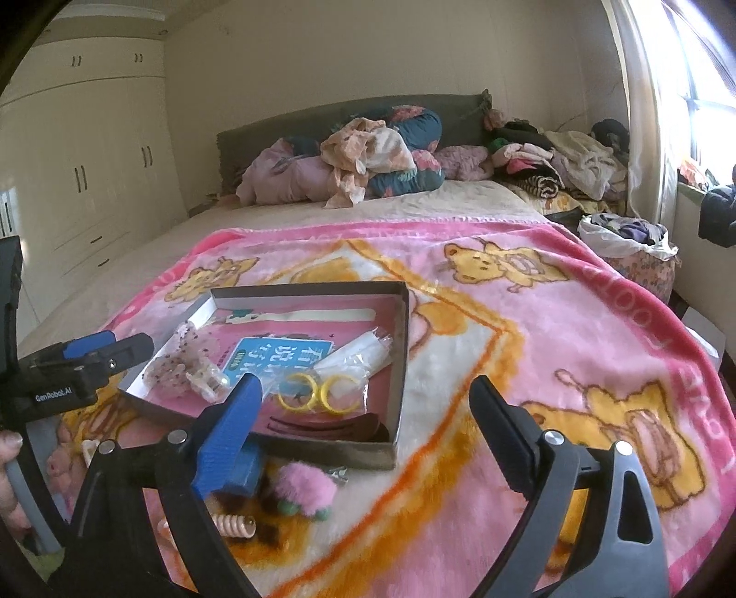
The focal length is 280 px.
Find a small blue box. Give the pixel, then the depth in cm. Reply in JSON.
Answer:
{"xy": [246, 465], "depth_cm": 16.4}

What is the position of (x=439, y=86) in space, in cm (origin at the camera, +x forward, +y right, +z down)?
(161.2, 55.6, -162.2)

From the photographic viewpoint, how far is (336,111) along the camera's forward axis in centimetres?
173.7

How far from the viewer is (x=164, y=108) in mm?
1843

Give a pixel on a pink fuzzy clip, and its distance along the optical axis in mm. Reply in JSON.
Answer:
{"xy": [306, 490], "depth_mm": 141}

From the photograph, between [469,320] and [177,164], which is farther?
[177,164]

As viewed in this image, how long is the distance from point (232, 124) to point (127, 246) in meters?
1.45

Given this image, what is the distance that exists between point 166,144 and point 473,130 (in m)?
2.86

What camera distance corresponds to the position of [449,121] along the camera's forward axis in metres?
1.58

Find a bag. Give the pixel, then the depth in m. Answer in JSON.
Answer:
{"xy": [318, 391], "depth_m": 0.230}

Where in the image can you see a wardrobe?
(92, 184)

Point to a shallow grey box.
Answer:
(399, 359)

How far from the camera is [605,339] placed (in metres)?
0.24

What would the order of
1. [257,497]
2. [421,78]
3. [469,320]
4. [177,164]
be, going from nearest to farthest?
[257,497] → [469,320] → [421,78] → [177,164]

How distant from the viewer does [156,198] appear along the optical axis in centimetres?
206.9

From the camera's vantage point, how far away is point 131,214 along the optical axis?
179.1cm

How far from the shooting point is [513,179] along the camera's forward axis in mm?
1308

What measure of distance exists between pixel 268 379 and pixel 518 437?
24.4 cm

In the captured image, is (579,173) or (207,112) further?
(207,112)

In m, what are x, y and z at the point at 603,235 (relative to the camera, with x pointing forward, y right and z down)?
(0.888, 1.051, -0.296)

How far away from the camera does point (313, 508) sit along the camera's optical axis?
140 millimetres

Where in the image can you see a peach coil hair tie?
(235,525)

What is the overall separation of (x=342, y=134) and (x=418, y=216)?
0.63m
